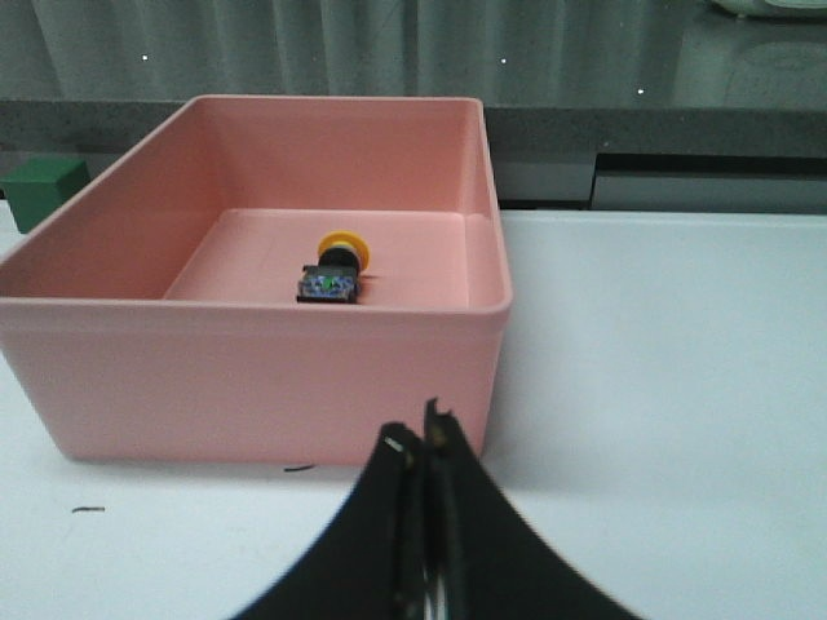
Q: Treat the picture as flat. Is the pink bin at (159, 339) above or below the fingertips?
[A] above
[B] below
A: [A] above
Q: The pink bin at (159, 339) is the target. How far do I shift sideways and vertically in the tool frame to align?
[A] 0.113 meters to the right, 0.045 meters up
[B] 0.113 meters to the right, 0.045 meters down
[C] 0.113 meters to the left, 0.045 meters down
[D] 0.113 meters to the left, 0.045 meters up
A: [C] 0.113 meters to the left, 0.045 meters down
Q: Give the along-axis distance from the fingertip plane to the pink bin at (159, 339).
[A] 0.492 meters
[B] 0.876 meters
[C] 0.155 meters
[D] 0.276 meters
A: [C] 0.155 meters
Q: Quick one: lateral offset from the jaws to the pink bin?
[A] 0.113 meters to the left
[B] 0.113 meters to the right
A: [A] 0.113 meters to the left
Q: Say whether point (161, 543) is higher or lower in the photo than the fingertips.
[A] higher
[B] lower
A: [B] lower
